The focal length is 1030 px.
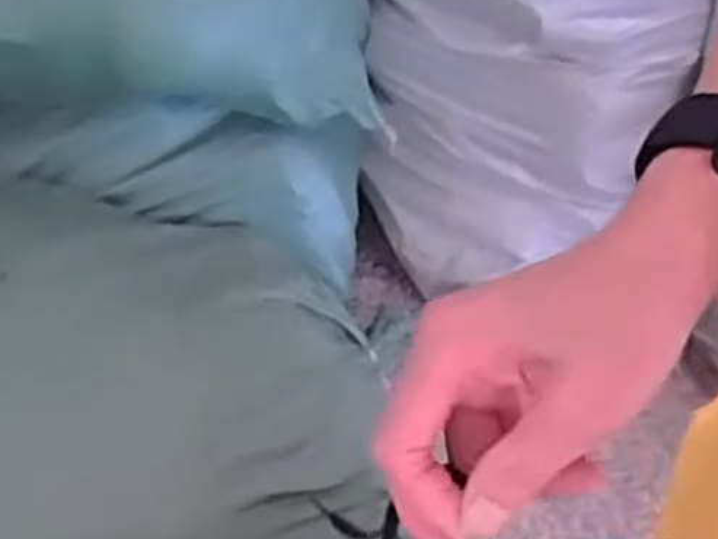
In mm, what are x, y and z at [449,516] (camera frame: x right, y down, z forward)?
(30, 86, 378)

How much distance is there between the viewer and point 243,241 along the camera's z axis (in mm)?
1221

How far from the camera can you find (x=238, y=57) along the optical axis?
3.585 ft

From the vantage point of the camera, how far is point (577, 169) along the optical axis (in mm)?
1330

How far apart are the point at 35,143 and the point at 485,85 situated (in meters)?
0.537

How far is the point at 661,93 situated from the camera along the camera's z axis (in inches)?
50.16

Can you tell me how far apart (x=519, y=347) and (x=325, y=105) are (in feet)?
2.750

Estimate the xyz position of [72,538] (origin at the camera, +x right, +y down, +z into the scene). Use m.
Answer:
(-0.242, 0.226, 0.853)

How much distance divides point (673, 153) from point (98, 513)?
635 millimetres

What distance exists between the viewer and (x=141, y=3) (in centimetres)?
103.7

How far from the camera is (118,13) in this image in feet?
3.369

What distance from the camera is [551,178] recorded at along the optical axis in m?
1.343

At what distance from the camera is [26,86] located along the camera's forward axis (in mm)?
1062

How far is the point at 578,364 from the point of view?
36.1 centimetres

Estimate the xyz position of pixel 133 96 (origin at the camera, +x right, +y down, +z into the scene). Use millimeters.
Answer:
(-244, -187, 1079)

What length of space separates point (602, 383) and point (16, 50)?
0.815 meters
